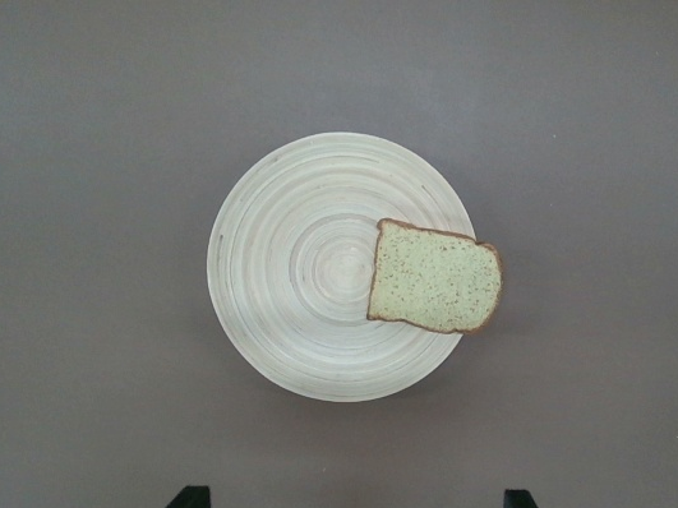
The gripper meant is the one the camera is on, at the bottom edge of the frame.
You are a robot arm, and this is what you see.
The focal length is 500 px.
In which direction and by how much should the end effector translate sideways to align with the bread @ (x=436, y=280)? -> 2.3 in to the right.
Tell me whether the plate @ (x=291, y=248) is left or right of the end effector. -> Left.
How deep is the plate relative to the fingertips, in the gripper's pointing direction? -> 16.2 in.
how far is the bread @ (x=436, y=280) in front of gripper along the direction its pointing -> 15.0 in.
wrist camera vertical offset from the gripper axis to the bread @ (x=436, y=280) -> 2.5 in up.
